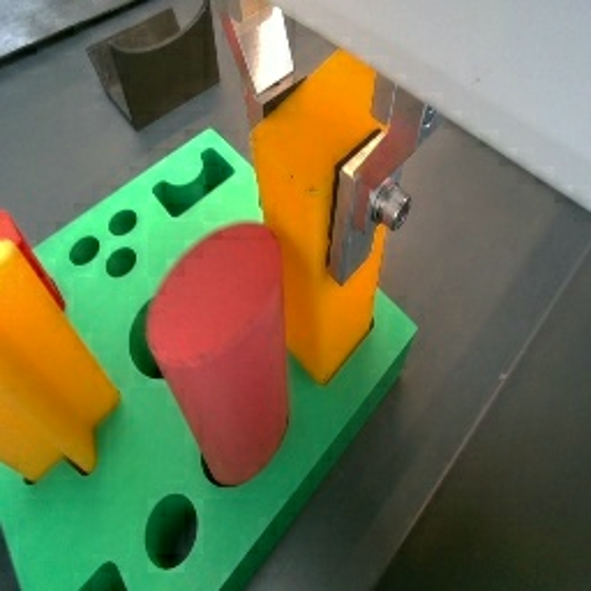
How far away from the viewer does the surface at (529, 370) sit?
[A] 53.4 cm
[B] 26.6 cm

[B] 26.6 cm

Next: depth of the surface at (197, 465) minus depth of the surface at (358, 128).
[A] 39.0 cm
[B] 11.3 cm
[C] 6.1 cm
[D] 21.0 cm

[C] 6.1 cm

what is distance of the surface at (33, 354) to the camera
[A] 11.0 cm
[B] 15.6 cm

[B] 15.6 cm

